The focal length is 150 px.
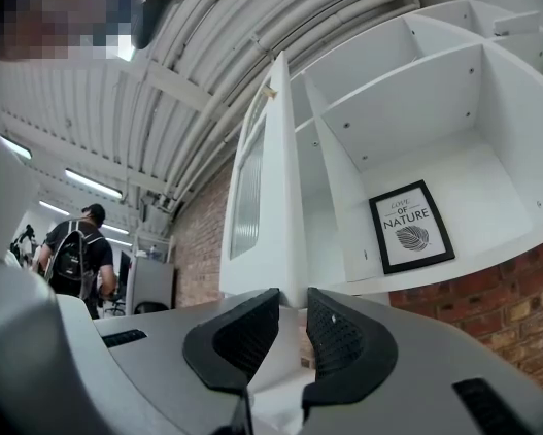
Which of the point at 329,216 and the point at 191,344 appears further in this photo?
the point at 329,216

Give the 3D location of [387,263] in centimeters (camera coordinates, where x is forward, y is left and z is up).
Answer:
(27.6, -25.0, -10.3)

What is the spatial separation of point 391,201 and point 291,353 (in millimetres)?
499

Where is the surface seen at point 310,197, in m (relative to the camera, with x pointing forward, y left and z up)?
(0.514, -0.133, 0.069)

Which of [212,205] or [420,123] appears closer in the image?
[420,123]

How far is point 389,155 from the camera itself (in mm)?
330

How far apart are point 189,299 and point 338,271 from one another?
5.255 ft

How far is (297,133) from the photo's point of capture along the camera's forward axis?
1.031 ft

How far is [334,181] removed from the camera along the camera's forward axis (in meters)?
0.21

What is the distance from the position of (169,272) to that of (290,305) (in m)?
2.30

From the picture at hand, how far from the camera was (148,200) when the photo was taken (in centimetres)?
281.8

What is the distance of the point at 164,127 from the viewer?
5.203 ft

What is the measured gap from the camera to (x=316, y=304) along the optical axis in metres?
0.09

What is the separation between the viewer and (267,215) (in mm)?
148

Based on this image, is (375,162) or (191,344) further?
(375,162)

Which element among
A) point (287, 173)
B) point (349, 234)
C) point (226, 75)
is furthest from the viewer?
point (226, 75)

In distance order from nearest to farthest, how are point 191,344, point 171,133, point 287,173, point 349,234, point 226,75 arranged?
1. point 191,344
2. point 287,173
3. point 349,234
4. point 226,75
5. point 171,133

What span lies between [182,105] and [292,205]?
6.495ft

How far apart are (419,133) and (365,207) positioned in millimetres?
244

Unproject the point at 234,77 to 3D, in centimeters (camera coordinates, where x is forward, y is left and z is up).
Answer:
(85.7, 28.6, 96.7)

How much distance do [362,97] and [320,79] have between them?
31.8 centimetres

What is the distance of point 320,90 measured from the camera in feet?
1.45

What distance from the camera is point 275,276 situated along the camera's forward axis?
123 millimetres
